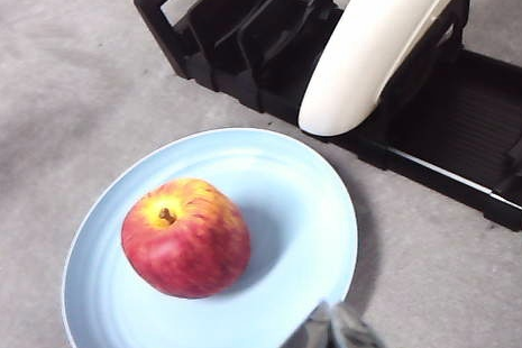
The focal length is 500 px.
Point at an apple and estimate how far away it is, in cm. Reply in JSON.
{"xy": [183, 235], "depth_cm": 28.5}
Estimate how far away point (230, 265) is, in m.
0.31
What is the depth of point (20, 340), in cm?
35.0
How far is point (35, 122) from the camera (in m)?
0.46
